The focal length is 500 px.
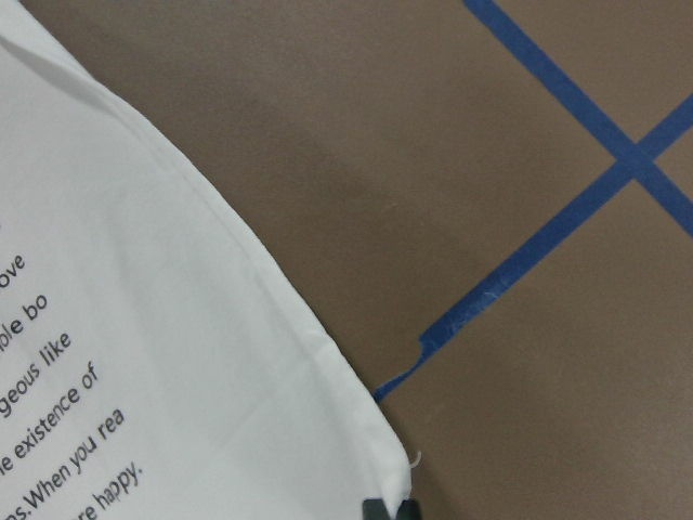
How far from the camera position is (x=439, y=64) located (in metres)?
0.224

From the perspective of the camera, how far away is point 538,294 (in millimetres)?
214

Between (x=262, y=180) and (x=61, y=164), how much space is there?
9.0 centimetres

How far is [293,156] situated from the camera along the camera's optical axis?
0.231 m

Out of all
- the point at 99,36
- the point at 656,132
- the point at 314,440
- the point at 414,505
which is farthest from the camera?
the point at 99,36

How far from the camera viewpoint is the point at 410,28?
0.741 ft

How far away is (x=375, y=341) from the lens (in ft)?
0.730

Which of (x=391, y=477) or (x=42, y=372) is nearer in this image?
(x=391, y=477)

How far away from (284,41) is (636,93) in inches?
6.17

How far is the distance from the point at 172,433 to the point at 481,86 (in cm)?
20.0

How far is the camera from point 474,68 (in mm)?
222

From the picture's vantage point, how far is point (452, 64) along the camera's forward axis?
223mm

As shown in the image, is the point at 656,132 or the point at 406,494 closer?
the point at 406,494

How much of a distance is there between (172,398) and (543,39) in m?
0.221

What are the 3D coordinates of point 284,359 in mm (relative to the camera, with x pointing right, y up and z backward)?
(-25, -40, -198)

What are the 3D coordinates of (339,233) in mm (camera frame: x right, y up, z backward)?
(-4, 11, -226)

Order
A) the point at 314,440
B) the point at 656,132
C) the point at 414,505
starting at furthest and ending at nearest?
the point at 656,132 → the point at 314,440 → the point at 414,505

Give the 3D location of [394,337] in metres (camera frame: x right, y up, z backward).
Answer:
(0.021, -0.035, -0.221)

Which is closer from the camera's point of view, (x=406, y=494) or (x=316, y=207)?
(x=406, y=494)

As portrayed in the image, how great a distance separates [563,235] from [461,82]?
0.264 ft

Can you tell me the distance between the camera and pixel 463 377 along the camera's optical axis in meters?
0.217

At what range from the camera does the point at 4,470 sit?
220 millimetres

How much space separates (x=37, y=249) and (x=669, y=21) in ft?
0.958
